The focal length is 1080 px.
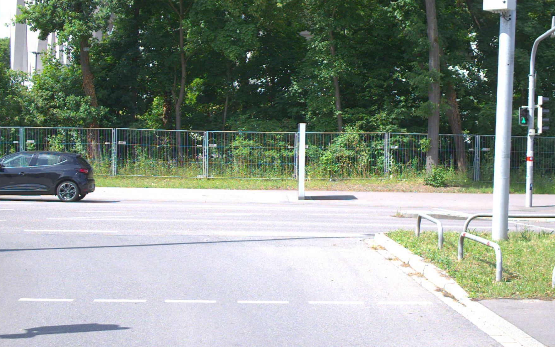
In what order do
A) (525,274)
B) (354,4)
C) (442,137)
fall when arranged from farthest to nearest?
(354,4) > (442,137) > (525,274)

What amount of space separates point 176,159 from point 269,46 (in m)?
6.65

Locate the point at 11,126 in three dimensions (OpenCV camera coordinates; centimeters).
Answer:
(-1050, -185, 4243)

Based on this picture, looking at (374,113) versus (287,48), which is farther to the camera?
(287,48)

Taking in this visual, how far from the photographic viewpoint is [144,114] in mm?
46180

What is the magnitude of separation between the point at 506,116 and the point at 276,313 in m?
33.7

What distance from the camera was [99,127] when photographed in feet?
143

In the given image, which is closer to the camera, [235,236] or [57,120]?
[235,236]

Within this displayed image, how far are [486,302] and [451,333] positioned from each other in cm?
159

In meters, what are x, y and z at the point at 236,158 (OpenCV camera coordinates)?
(-1.67, -0.63, 44.07)

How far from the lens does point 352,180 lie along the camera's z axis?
40873 mm

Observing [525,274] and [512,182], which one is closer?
[525,274]

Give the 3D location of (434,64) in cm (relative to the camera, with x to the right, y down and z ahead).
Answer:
(575, -395, 3941)

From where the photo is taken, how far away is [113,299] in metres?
10.6

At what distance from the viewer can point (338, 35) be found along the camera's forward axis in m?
43.4

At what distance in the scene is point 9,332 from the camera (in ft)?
28.6

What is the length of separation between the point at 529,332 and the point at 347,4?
3449cm

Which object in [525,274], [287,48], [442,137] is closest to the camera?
[525,274]

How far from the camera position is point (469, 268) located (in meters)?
12.4

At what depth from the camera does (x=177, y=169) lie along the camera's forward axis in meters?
42.0

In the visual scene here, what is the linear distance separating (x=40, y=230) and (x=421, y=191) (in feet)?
73.1

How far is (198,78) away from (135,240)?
33463 millimetres

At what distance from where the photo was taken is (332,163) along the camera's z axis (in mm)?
42105
